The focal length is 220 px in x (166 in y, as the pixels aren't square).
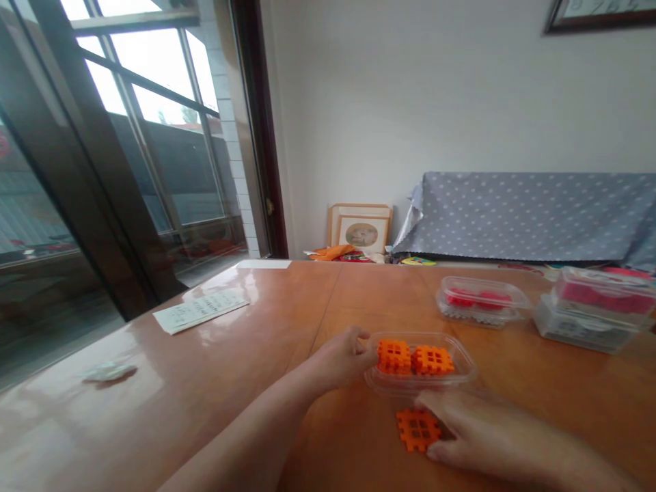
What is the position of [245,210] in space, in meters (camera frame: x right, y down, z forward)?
(-0.576, -0.333, 1.611)

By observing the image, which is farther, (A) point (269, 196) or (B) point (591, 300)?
(A) point (269, 196)

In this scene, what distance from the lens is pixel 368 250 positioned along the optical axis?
1583mm

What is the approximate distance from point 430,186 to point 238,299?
1.257m

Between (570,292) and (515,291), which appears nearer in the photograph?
(570,292)

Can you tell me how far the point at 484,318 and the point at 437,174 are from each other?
1.105 metres

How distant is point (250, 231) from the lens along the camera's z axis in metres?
1.697

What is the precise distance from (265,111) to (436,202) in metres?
1.194

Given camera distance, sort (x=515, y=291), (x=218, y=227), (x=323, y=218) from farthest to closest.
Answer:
(x=218, y=227) → (x=323, y=218) → (x=515, y=291)

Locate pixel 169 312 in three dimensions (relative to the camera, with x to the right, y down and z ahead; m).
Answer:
(-0.403, 0.228, 0.588)

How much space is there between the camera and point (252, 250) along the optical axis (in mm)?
1805

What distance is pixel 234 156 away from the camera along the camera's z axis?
4.730 feet

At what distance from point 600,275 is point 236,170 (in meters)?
1.716

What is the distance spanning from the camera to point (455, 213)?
1.305 metres

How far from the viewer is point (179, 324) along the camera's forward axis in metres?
0.539

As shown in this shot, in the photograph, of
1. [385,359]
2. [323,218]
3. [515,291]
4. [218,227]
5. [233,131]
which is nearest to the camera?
[385,359]

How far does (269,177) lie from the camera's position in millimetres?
1417

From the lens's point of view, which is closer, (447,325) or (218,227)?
(447,325)

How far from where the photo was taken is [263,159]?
1.376 meters

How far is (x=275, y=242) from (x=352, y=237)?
1.938ft

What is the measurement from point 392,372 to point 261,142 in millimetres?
1543

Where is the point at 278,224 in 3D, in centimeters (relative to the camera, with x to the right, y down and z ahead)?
(-35.3, -20.8, 162.9)

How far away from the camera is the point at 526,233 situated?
1.304m
